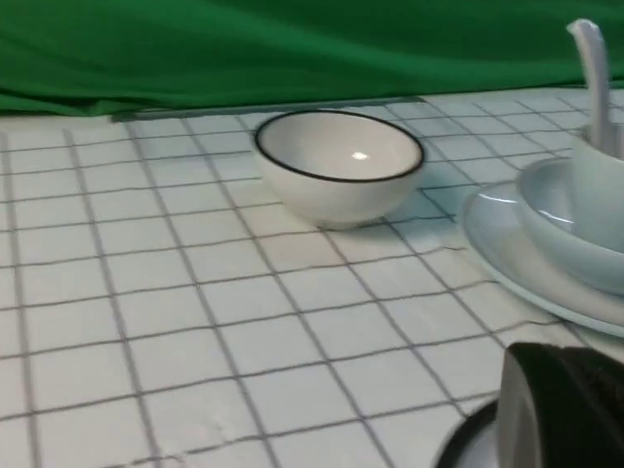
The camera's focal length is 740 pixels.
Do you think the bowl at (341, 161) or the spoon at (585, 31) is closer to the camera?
the spoon

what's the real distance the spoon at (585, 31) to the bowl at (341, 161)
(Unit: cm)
about 17.5 cm

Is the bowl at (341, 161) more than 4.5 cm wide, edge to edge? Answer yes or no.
yes

